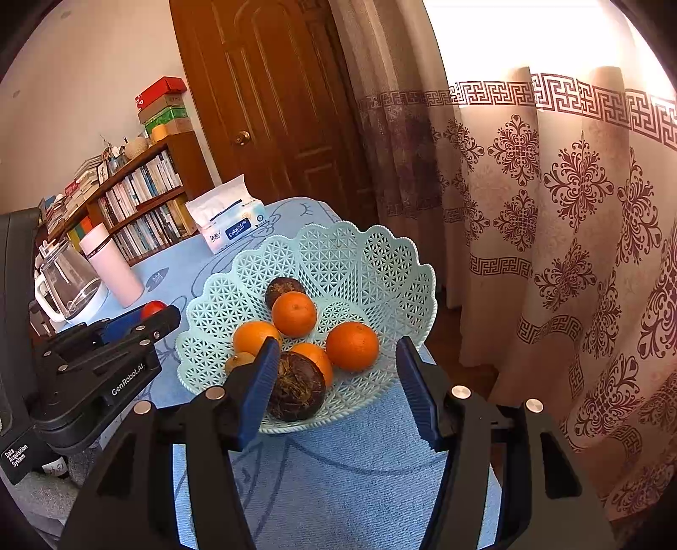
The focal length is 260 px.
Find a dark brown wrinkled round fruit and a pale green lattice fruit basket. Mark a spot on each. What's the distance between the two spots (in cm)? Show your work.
Dark brown wrinkled round fruit: pixel (280, 285), depth ≈ 25.3 cm
Pale green lattice fruit basket: pixel (370, 277), depth ≈ 24.6 cm
Offset in the image plane ≈ 8.8 cm
Depth offset = 25.3 - 24.6 = 0.7 cm
Straight-line distance = √(offset in the image plane² + depth offset²) = √(8.8² + 0.7²) = 8.8 cm
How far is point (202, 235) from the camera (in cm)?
40.5
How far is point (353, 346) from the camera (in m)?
0.17
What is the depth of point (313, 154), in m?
1.17
